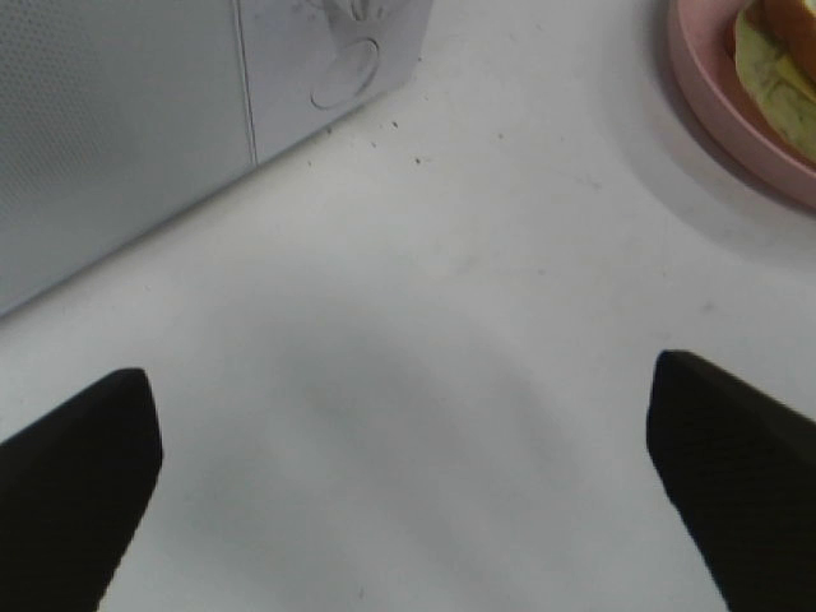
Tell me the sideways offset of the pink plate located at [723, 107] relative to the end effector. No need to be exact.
16 centimeters to the right.
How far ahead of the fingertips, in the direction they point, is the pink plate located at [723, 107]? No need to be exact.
21 centimeters.
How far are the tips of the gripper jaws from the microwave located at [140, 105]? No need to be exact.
15 centimeters.
